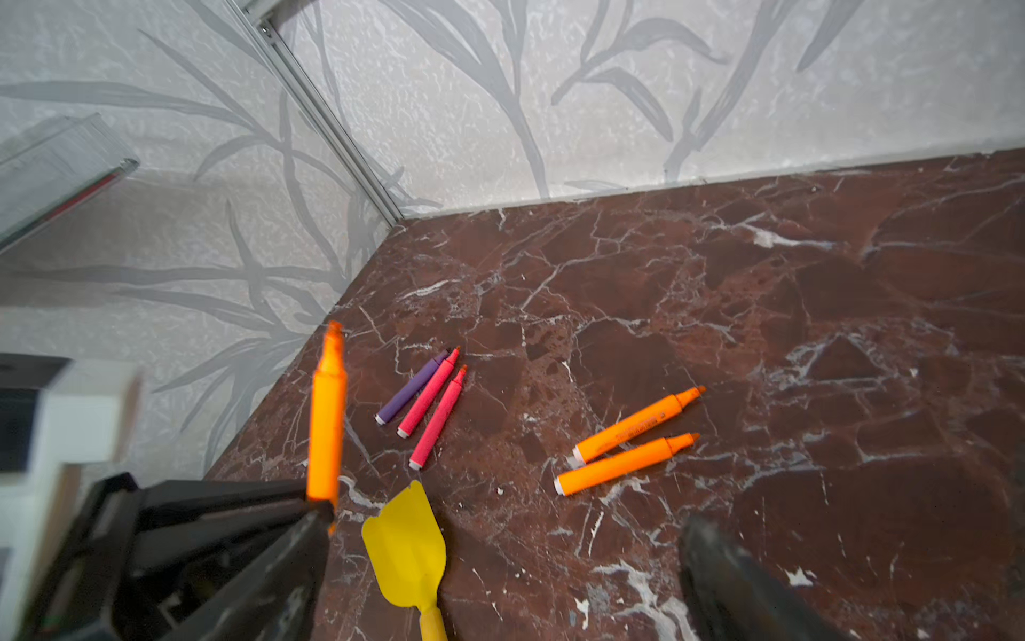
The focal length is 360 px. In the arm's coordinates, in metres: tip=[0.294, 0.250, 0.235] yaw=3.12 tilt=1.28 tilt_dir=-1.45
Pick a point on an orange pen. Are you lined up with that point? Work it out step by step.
Orange pen: at (653, 452)
Going straight down, the gripper lands at: (640, 633)
Offset right in the image: about 0.041 m
Offset up in the image: about 0.104 m
Image right, in the arm's axes = (cos(yaw), sin(yaw)) = (cos(3.12), sin(3.12)) = (-1.000, 0.022)
Image up, in the arm's axes = (-sin(yaw), cos(yaw)) = (-0.022, -1.000)
Move = offset right * image right + offset up * image up = 0.041 * (-1.000, 0.022) + 0.104 * (-0.022, -1.000) = (-0.043, -0.103) m
Goal = tip + move = (0.294, 0.250) + (-0.043, -0.103) = (0.251, 0.147) m
Distance to move = sqrt((-0.043)^2 + (-0.103)^2) = 0.112 m
Lined up (within 0.02 m)? 0.112 >= 0.02, so no
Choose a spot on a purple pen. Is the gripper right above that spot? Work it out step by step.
Purple pen: at (414, 385)
Going straight down, the gripper lands at: (640, 633)
Offset right in the image: about -0.210 m
Offset up in the image: about 0.239 m
Image right, in the arm's axes = (cos(yaw), sin(yaw)) = (cos(3.12), sin(3.12)) = (-1.000, 0.022)
Image up, in the arm's axes = (-sin(yaw), cos(yaw)) = (-0.022, -1.000)
Move = offset right * image right + offset up * image up = -0.210 * (-1.000, 0.022) + 0.239 * (-0.022, -1.000) = (0.205, -0.244) m
Goal = tip + move = (0.294, 0.250) + (0.205, -0.244) = (0.499, 0.006) m
Distance to move = sqrt(0.205^2 + (-0.244)^2) = 0.319 m
Lined up (within 0.02 m)? 0.319 >= 0.02, so no
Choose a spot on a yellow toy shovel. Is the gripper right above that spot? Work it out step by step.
Yellow toy shovel: at (403, 539)
Going straight down, the gripper lands at: (640, 633)
Offset right in the image: about -0.193 m
Offset up in the image: about 0.073 m
Image right, in the arm's axes = (cos(yaw), sin(yaw)) = (cos(3.12), sin(3.12)) = (-1.000, 0.022)
Image up, in the arm's axes = (-sin(yaw), cos(yaw)) = (-0.022, -1.000)
Move = offset right * image right + offset up * image up = -0.193 * (-1.000, 0.022) + 0.073 * (-0.022, -1.000) = (0.191, -0.077) m
Goal = tip + move = (0.294, 0.250) + (0.191, -0.077) = (0.485, 0.173) m
Distance to move = sqrt(0.191^2 + (-0.077)^2) = 0.206 m
Lined up (within 0.02 m)? 0.206 >= 0.02, so no
